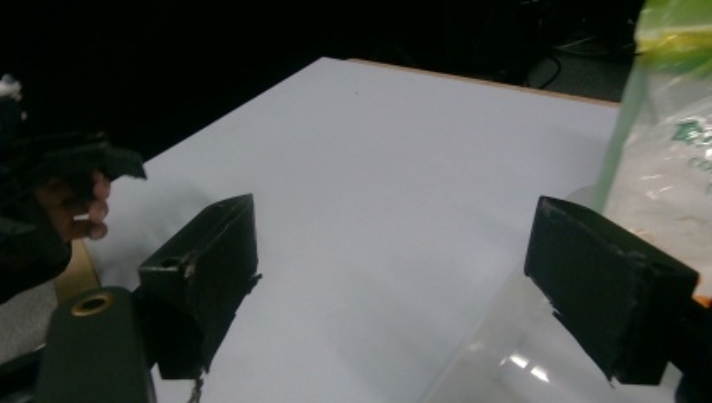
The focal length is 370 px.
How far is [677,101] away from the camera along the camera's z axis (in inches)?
7.59

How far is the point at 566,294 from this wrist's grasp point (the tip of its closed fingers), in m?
0.05

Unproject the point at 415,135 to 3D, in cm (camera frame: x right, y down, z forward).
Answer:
(7.3, -8.0, 44.3)

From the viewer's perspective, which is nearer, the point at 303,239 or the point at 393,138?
the point at 303,239

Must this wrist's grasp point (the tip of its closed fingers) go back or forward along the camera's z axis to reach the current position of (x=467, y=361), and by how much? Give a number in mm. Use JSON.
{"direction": "forward", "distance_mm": 122}

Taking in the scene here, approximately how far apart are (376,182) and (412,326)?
6.85 inches

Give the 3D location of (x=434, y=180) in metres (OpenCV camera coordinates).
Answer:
(0.081, -0.021, 0.375)

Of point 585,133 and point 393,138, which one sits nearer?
point 585,133

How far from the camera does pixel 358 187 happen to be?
399 mm

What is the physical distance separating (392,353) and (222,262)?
0.21 m

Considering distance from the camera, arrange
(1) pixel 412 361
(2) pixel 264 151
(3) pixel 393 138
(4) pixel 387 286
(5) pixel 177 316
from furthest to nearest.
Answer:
(2) pixel 264 151, (3) pixel 393 138, (4) pixel 387 286, (1) pixel 412 361, (5) pixel 177 316

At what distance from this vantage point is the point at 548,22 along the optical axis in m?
1.74

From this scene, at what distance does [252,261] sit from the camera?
0.09 metres

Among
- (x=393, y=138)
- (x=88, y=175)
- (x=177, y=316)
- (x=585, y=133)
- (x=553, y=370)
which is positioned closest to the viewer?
(x=177, y=316)

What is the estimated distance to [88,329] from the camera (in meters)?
0.06

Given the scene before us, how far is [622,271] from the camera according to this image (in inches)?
2.57

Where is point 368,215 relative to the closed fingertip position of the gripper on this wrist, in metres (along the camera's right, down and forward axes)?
(0.004, 0.008, 0.250)

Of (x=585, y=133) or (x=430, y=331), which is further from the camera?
(x=585, y=133)

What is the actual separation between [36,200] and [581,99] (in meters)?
0.55

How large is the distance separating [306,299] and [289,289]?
2.2 centimetres

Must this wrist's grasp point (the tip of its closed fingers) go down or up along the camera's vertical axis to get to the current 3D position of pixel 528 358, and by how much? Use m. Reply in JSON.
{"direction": "down", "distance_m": 0.091}

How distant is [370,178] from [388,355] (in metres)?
0.20

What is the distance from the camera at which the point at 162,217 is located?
45.7 cm

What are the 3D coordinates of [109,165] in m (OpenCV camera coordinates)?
(-0.213, -0.031, 0.315)

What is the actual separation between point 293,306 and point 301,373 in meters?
0.06

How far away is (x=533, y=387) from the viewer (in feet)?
0.70

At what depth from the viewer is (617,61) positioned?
5.302 feet
